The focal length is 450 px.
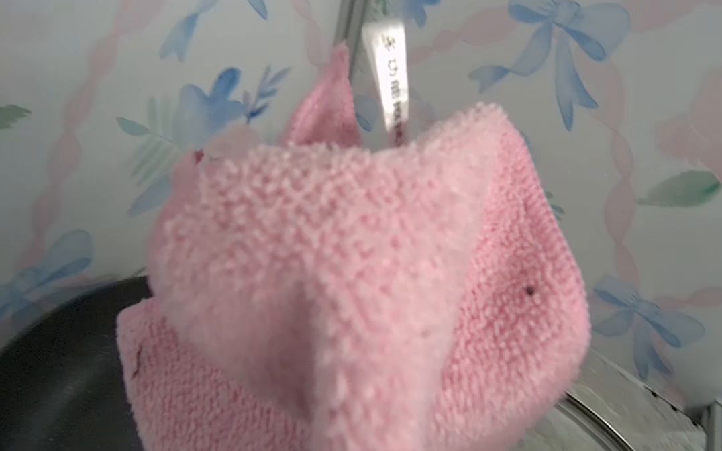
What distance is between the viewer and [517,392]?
0.098m

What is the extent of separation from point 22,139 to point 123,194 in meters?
0.139

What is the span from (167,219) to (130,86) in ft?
1.513

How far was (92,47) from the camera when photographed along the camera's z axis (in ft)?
1.320

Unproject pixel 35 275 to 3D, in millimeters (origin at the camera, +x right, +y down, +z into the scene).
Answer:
(-349, 48, 491)

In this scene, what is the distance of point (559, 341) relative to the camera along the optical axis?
0.099 metres

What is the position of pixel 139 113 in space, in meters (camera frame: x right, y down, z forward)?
(-0.241, -0.116, 0.484)

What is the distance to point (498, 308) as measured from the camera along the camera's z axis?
0.103 meters

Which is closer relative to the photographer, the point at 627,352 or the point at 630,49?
the point at 630,49

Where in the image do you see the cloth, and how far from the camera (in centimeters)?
(345, 305), 6.6 centimeters

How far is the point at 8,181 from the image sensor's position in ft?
1.344

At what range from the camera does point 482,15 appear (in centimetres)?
59.8

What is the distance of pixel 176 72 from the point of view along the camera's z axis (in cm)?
49.4

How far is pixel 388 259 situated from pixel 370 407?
20mm

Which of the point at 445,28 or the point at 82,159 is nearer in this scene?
the point at 82,159

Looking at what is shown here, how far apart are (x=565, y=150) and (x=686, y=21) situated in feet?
0.655

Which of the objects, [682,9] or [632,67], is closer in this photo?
[682,9]

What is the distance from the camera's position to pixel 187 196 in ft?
0.228
